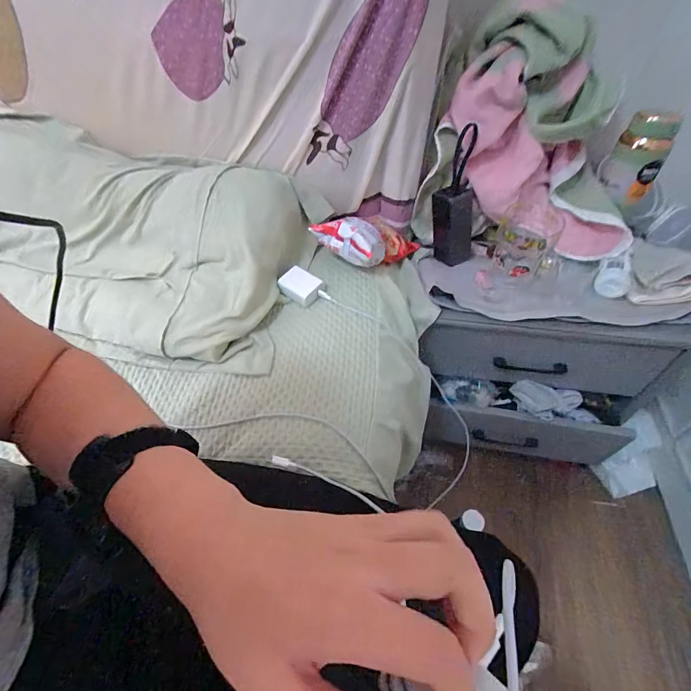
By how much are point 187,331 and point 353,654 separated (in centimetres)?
50.0

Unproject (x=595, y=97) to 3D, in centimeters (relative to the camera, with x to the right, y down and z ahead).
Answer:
(40.8, -40.5, 63.9)

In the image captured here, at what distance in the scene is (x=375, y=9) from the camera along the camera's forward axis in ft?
1.67

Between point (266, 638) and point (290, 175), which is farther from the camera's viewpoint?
point (290, 175)

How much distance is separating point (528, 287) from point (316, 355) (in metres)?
0.39

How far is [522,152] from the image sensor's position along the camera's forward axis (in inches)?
26.51

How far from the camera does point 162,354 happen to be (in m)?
0.58

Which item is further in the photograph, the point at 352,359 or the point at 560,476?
the point at 560,476

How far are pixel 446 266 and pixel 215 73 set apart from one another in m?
0.49

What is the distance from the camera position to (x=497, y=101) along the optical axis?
0.63m

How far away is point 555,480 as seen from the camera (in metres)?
0.95

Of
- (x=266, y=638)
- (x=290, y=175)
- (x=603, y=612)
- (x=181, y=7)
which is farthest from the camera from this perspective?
(x=603, y=612)

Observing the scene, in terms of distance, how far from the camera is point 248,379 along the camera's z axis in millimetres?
564

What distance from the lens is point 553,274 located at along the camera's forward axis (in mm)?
667

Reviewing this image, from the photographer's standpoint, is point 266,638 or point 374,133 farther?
point 374,133

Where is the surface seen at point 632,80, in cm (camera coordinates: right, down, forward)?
(54.0, -49.9, 73.6)

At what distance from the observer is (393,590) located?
0.16m

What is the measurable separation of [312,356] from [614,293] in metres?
0.51

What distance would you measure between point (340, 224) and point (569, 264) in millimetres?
402

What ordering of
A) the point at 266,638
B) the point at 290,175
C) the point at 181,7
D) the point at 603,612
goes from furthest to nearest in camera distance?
the point at 603,612, the point at 290,175, the point at 181,7, the point at 266,638

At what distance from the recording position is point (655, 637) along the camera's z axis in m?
0.77

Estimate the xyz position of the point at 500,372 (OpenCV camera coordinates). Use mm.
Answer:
(299, 51, 755)

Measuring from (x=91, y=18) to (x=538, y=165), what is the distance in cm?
74.0
